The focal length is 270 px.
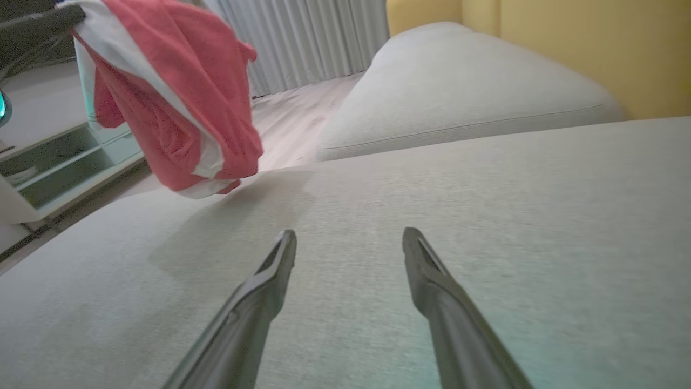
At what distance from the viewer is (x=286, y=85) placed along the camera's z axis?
3.63m

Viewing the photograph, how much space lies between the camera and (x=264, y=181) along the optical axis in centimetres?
34.9

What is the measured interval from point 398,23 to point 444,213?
2706 mm

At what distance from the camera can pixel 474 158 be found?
0.27 m

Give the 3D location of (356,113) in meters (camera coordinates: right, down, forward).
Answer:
(0.022, -0.227, 0.588)

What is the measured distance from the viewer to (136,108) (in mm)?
214

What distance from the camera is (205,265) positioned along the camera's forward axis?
227mm

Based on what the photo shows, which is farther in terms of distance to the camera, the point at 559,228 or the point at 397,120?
the point at 397,120

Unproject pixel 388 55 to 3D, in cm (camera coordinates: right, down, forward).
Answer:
(19.4, -73.7, 120.8)

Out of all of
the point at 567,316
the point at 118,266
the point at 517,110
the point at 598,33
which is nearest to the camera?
the point at 567,316

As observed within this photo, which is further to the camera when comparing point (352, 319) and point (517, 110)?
point (517, 110)

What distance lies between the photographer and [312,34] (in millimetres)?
3204

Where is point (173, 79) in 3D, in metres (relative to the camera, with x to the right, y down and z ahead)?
(-0.137, -0.109, 0.207)

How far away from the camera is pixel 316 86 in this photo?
324.1cm

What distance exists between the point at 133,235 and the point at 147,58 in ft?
0.73

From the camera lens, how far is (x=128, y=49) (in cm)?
18.7

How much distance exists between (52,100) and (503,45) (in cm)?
258.9

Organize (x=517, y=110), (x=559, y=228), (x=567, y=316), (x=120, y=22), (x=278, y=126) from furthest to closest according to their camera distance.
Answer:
(x=278, y=126)
(x=517, y=110)
(x=120, y=22)
(x=559, y=228)
(x=567, y=316)

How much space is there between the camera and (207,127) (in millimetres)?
224

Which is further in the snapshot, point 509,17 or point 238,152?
point 509,17

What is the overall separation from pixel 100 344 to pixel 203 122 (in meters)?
0.19

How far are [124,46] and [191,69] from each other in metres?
0.05

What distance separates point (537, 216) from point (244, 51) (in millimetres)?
301
